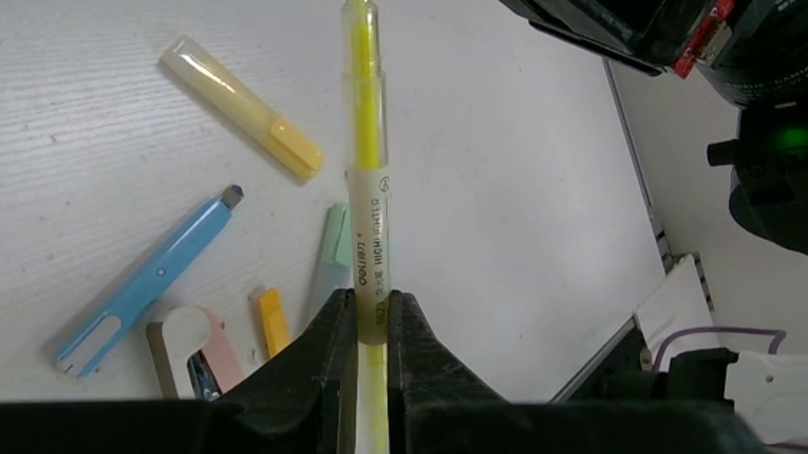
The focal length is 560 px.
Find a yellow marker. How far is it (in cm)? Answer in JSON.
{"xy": [362, 78], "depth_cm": 11.7}
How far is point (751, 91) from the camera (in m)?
0.21
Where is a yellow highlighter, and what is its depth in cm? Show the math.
Location: (187, 59)
Opposite edges: (171, 46), (318, 169)
Size in pixels = sqrt((318 - 171)^2 + (169 - 46)^2) = 192 px
True size ≈ 11.8 cm
Distance from the camera = focal length * true size / size in pixels = 560 * 11.8 / 192 = 34.4 cm
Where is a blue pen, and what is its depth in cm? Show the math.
Location: (106, 326)
Opposite edges: (65, 371), (241, 190)
Size in pixels = sqrt((241 - 65)^2 + (371 - 190)^2) = 252 px
True size ≈ 14.0 cm
Distance from the camera = focal length * true size / size in pixels = 560 * 14.0 / 252 = 31.1 cm
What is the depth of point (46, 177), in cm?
28.7
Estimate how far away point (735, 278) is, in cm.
77.0
